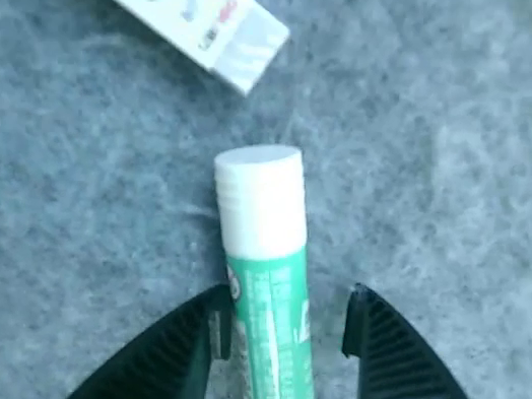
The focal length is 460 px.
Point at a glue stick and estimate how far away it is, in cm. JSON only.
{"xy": [260, 183], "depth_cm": 9.6}
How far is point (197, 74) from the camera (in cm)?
10.9
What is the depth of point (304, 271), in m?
0.107
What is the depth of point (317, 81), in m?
0.110
